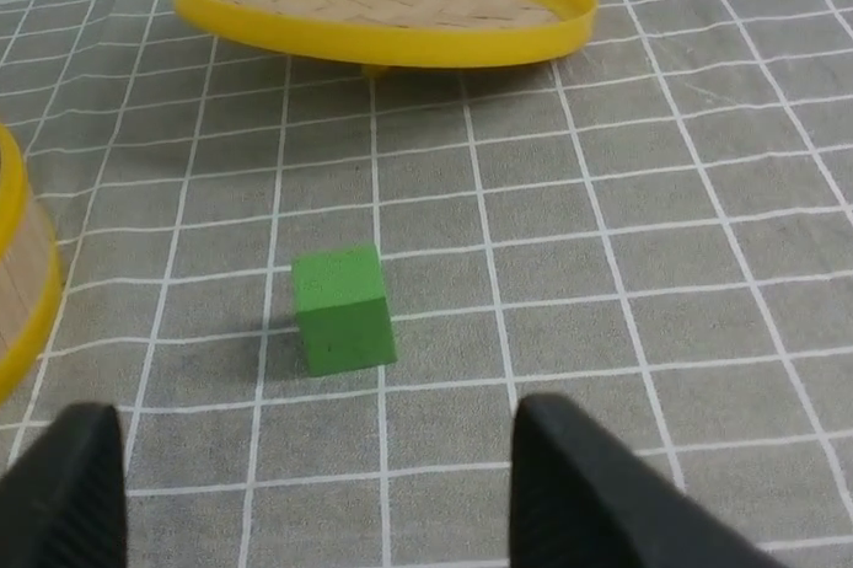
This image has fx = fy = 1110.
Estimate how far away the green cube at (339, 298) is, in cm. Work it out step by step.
True span ≈ 4.6 cm
Edges: (332, 251), (352, 370)
Span in the image = √((352 - 332)² + (370 - 251)²) = 121 px
Distance = focal length × true span / span in the image = 1110 × 4.6 / 121 = 42.2 cm
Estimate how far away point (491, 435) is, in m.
0.392
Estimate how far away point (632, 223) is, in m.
0.468
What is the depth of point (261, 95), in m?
0.615
